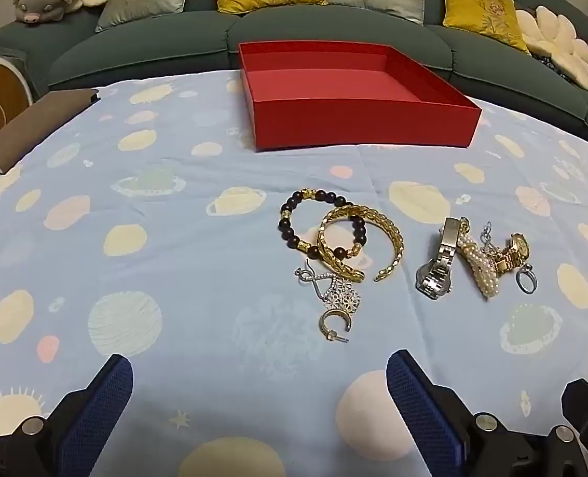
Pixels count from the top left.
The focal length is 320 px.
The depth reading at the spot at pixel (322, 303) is 18.2 centimeters.
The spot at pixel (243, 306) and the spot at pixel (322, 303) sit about 4.5 centimeters from each other.
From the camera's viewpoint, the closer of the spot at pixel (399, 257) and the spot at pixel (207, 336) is the spot at pixel (207, 336).
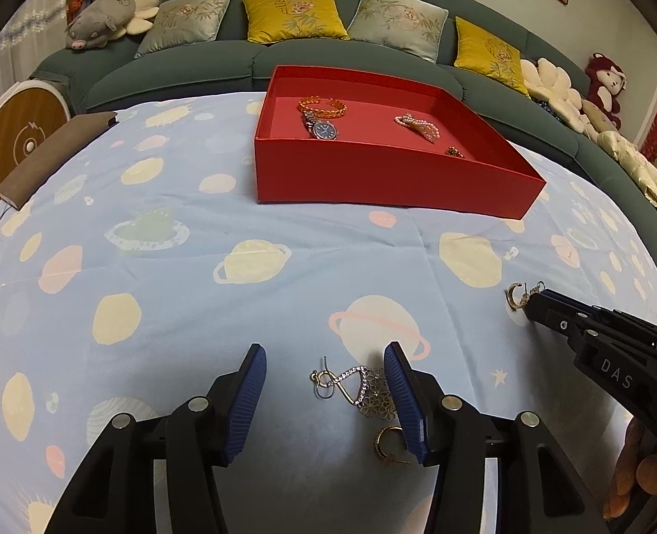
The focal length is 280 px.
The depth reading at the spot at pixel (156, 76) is 62.8 centimeters.
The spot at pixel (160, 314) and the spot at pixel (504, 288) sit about 21.4 centimeters from each other.
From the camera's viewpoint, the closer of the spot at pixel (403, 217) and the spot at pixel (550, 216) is the spot at pixel (403, 217).
